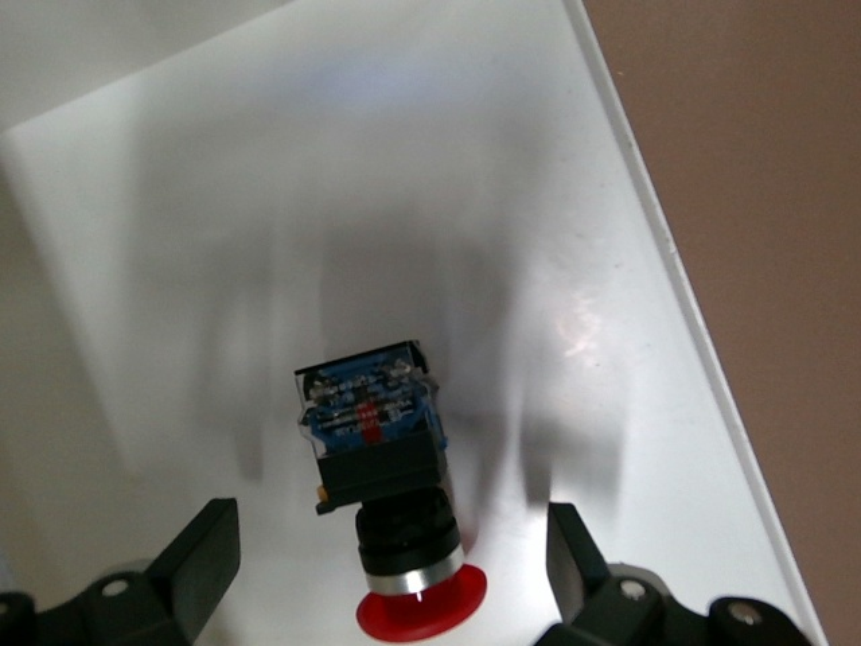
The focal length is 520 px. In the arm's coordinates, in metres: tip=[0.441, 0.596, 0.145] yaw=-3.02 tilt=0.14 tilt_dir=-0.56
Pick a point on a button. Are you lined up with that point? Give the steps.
Button: at (384, 499)
Where the gripper would land: (399, 514)
Error right in the picture ~ -0.001 m
Error up in the picture ~ 0.012 m
Picture right, in the arm's axes = (cos(yaw), sin(yaw)) = (cos(-3.02), sin(-3.02)) = (-0.993, -0.121)
Picture up, in the arm's axes = (-sin(yaw), cos(yaw)) = (0.121, -0.993)
Move = error right * picture right + error up * picture up = -0.001 * (-0.993, -0.121) + 0.012 * (0.121, -0.993) = (0.002, -0.012) m
New position = tip + move = (0.441, 0.596) + (0.002, -0.012) = (0.443, 0.584) m
Distance to move = sqrt(0.002**2 + (-0.012)**2) = 0.012 m
Lined up (within 0.02 m)? 0.012 < 0.02, so yes
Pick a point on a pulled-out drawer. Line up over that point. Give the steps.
Pulled-out drawer: at (203, 228)
Where the gripper would land: (399, 514)
Error right in the picture ~ -0.064 m
Error up in the picture ~ 0.092 m
Picture right, in the arm's axes = (cos(yaw), sin(yaw)) = (cos(-3.02), sin(-3.02)) = (-0.993, -0.121)
Picture up, in the arm's axes = (-sin(yaw), cos(yaw)) = (0.121, -0.993)
Move = error right * picture right + error up * picture up = -0.064 * (-0.993, -0.121) + 0.092 * (0.121, -0.993) = (0.075, -0.084) m
New position = tip + move = (0.441, 0.596) + (0.075, -0.084) = (0.516, 0.512) m
Distance to move = sqrt(0.075**2 + (-0.084)**2) = 0.113 m
Lined up before moving (within 0.02 m)? 0.113 >= 0.02, so no
